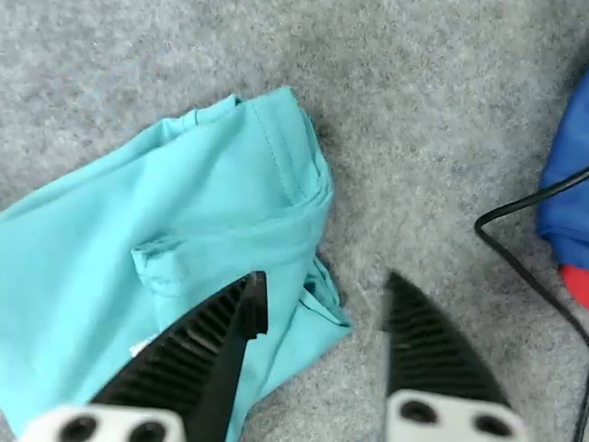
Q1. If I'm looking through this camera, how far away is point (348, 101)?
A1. 21.3 centimeters

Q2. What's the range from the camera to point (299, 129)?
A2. 21.0 centimeters

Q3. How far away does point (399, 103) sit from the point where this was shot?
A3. 21.5 centimeters

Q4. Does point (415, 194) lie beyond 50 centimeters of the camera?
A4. No

